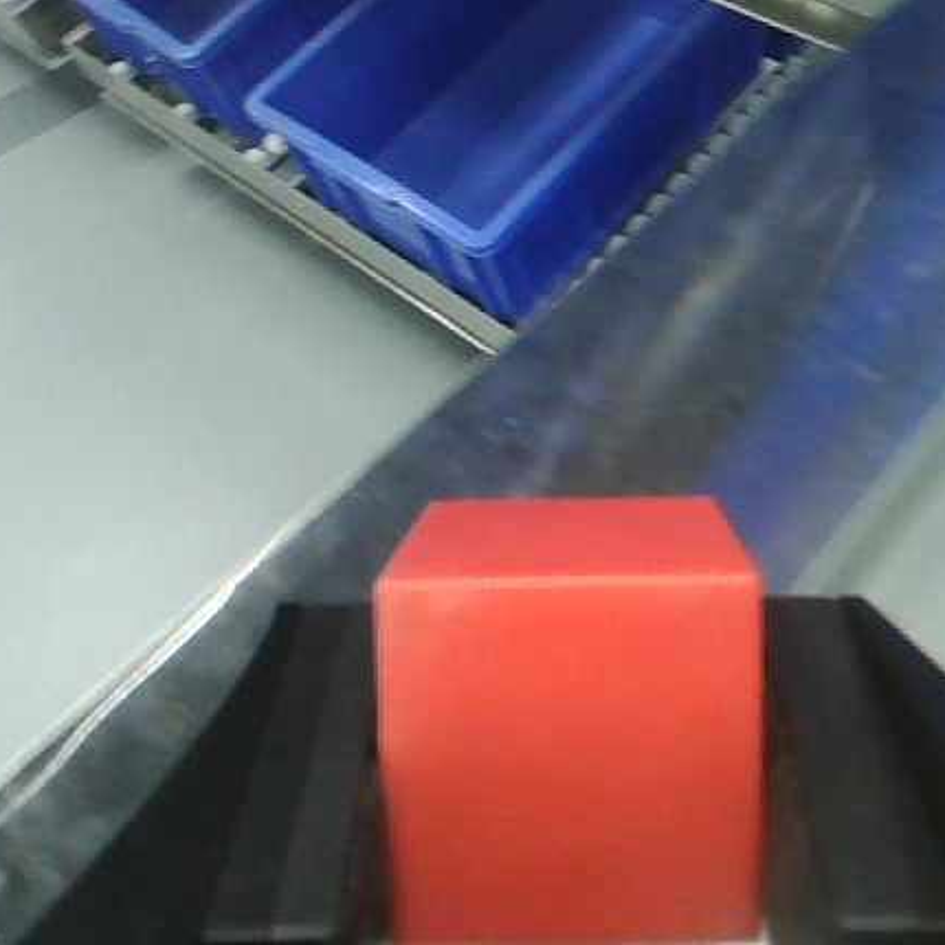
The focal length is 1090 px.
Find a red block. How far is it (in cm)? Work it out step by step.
Pixel: (572, 686)
Endpoints: (381, 720), (761, 720)
Size in pixels = 761 - 381 = 380 px
True size: about 3.4 cm
Distance from the camera = focal length * true size / size in pixels = 1090 * 3.4 / 380 = 9.8 cm
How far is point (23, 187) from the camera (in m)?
1.489
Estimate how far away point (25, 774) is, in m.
0.321
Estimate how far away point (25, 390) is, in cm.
127.4
